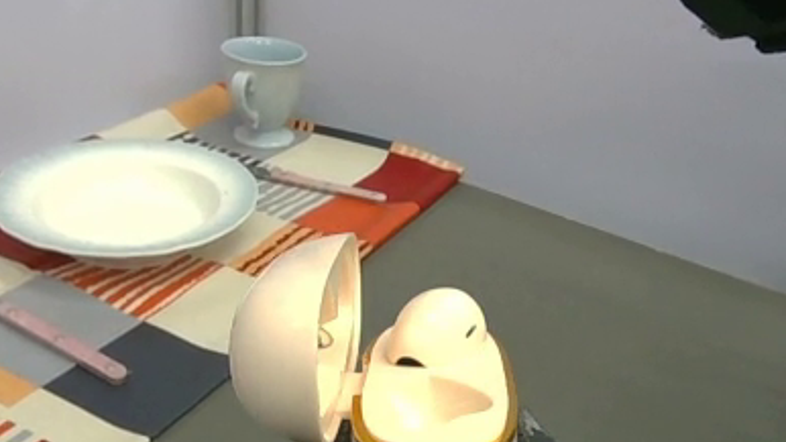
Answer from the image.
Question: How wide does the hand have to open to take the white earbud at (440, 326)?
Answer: Approximately 14 mm.

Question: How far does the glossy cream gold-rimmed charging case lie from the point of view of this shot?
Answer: Roughly 101 mm from the viewpoint.

